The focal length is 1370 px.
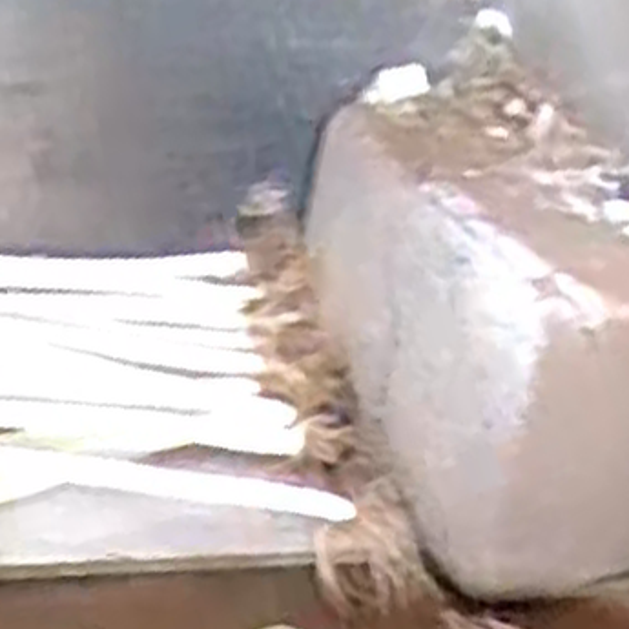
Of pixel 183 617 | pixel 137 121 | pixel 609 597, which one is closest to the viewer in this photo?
pixel 183 617

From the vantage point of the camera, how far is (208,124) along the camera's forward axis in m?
1.11

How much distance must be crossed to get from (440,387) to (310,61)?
31.0 cm

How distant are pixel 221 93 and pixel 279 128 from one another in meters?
0.06

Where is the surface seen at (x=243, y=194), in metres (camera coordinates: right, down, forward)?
(-0.059, -0.100, 1.144)

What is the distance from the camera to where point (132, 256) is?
111.5 centimetres

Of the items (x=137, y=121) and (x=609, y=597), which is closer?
(x=609, y=597)

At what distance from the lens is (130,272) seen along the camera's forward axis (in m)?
1.10

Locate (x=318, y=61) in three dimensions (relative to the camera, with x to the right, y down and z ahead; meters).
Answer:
(0.002, -0.204, 1.118)

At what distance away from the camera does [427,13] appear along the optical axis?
1112 mm

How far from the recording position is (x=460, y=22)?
1124mm

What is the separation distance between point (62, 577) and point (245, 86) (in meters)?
0.44

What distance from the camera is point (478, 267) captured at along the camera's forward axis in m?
0.91

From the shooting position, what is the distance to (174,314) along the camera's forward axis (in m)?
1.09

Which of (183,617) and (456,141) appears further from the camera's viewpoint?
(456,141)

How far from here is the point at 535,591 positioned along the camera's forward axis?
94.7cm

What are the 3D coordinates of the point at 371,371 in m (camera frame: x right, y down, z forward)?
(0.043, 0.043, 1.046)

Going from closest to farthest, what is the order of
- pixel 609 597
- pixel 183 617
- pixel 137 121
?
pixel 183 617 → pixel 609 597 → pixel 137 121

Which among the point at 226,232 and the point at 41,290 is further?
the point at 226,232

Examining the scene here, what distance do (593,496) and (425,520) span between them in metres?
0.12

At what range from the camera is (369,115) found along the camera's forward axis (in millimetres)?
1129

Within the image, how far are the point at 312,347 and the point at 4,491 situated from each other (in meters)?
0.29

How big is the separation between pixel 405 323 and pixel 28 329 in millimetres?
278
